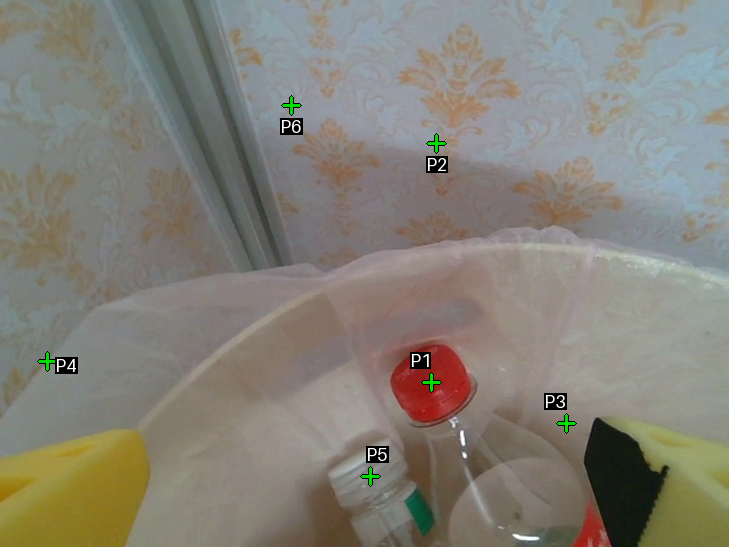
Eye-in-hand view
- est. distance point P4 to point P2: 23.5 cm
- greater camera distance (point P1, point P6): Point P6
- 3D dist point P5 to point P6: 21.3 cm
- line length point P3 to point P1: 8.3 cm
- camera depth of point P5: 22.5 cm
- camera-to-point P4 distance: 21.9 cm
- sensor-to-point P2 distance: 25.8 cm
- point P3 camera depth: 20.8 cm
